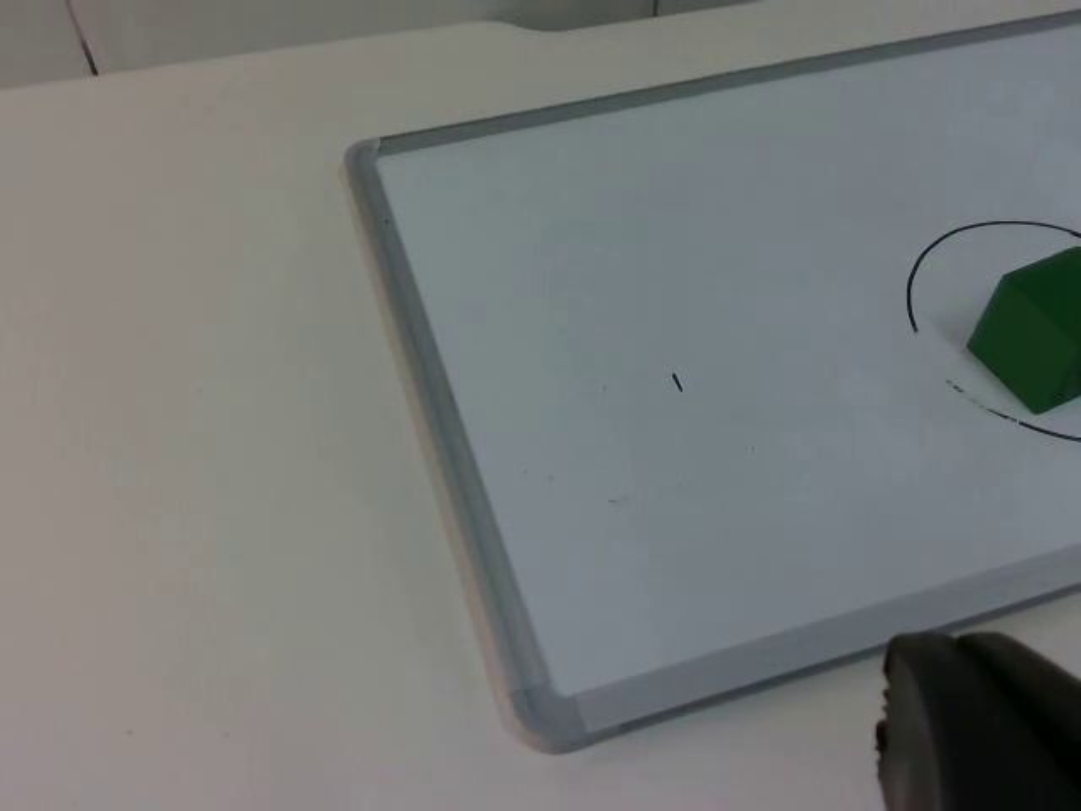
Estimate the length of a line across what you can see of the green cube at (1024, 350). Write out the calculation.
Physical size ≈ 6.5 cm
Edge pixels: (1024, 267), (1024, 404)
Size in the image = 404 − 267 = 137 px
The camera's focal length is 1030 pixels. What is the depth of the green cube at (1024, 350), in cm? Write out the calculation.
Depth = focal length × physical size / size in the image = 1030 × 6.5 / 137 = 48.9 cm
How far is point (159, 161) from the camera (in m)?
0.622
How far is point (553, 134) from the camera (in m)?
0.637
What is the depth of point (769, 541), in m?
0.448
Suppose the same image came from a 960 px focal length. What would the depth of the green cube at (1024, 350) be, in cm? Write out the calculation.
Depth = focal length × physical size / size in the image = 960 × 6.5 / 137 = 45.5 cm
